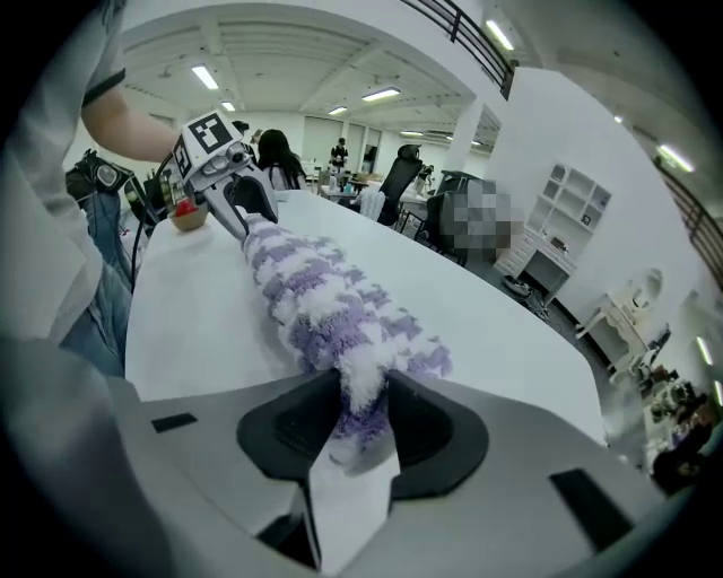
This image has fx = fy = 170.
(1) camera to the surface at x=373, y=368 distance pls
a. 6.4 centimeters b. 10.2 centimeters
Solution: b. 10.2 centimeters
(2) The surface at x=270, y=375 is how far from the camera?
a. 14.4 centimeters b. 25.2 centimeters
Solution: a. 14.4 centimeters
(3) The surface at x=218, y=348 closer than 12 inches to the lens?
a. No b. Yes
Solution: b. Yes
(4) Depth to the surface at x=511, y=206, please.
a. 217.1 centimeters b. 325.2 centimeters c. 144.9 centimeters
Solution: a. 217.1 centimeters
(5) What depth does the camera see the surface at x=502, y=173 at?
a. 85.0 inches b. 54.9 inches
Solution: a. 85.0 inches
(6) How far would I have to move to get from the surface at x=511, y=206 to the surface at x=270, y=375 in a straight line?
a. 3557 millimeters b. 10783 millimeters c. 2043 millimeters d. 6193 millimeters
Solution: a. 3557 millimeters
